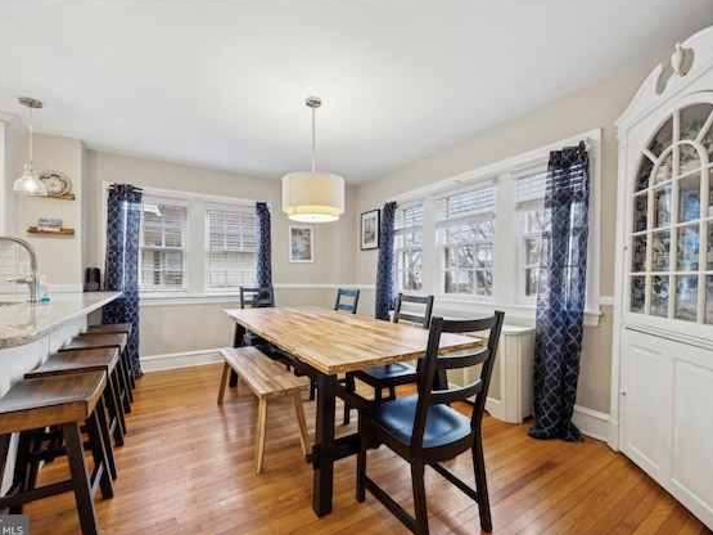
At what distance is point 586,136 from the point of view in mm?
2377

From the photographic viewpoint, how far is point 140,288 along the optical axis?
3.83 meters

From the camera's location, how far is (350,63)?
2113mm

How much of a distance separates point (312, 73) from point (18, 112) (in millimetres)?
2634

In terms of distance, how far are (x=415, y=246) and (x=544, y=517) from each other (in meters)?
2.93

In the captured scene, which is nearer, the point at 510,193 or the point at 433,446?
the point at 433,446

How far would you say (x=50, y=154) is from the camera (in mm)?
3149

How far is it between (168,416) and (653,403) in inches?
130

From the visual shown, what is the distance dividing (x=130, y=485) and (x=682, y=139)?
11.5 feet

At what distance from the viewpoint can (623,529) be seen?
1.50 metres

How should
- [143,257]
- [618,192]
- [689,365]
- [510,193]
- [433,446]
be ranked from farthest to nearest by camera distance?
[143,257]
[510,193]
[618,192]
[689,365]
[433,446]

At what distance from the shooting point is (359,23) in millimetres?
1776

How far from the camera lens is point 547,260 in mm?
2489

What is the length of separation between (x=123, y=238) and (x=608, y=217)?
14.8 feet

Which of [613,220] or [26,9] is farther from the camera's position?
[613,220]

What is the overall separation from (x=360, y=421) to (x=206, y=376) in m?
2.66

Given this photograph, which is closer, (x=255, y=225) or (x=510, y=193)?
(x=510, y=193)

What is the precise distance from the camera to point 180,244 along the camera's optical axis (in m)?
4.08

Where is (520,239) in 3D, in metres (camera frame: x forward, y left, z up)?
(2.90, -1.45, 0.25)

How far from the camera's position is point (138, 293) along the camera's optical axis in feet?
11.8

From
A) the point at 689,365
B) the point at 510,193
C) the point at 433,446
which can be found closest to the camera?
the point at 433,446

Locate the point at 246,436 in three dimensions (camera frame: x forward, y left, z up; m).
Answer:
(2.28, 0.79, -1.20)

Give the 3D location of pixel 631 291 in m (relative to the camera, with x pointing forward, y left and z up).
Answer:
(2.08, -1.73, -0.15)
